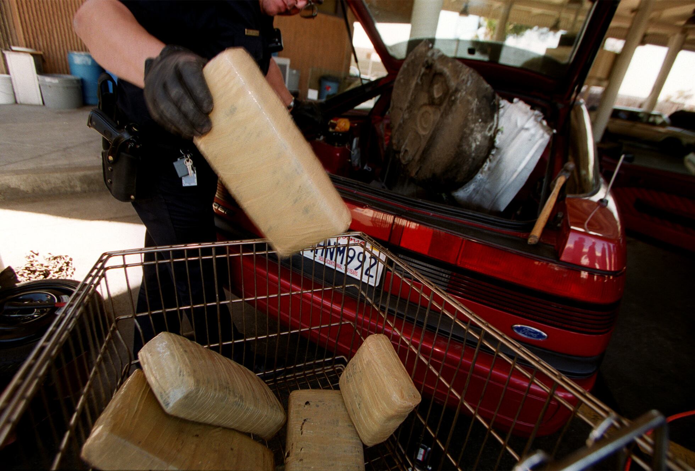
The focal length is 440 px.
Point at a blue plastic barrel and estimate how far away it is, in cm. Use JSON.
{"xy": [85, 74], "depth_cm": 477.1}
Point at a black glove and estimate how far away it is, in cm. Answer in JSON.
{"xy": [178, 92], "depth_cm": 88.5}
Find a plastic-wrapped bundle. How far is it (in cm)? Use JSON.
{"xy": [267, 158], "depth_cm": 90.4}
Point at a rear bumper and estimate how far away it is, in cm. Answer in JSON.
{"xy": [439, 349], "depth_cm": 130.2}
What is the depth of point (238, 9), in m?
1.241
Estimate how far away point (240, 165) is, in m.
0.924
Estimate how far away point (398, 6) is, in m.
2.262
